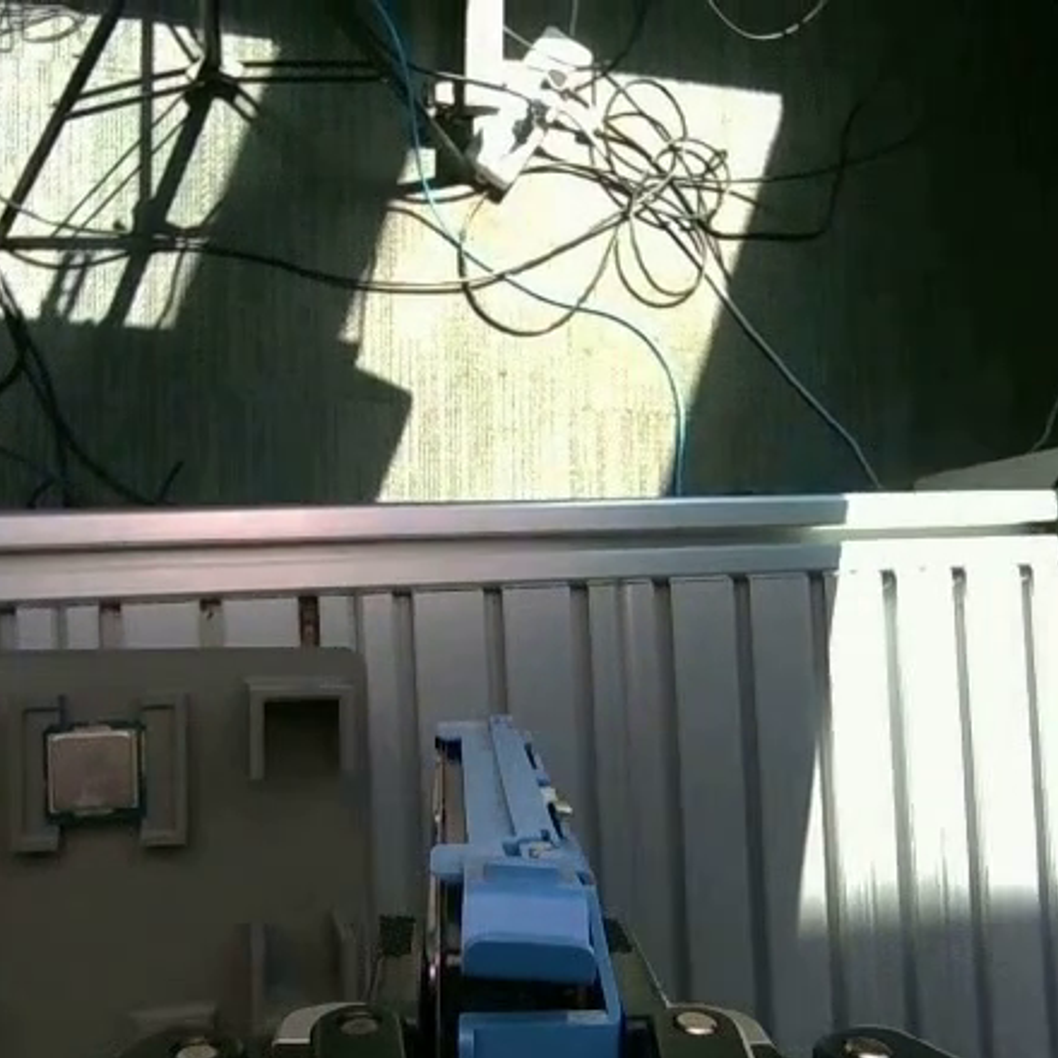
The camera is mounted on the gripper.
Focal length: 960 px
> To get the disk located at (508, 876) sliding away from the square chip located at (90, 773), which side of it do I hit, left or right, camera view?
left
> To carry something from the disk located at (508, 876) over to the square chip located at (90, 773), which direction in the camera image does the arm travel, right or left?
left
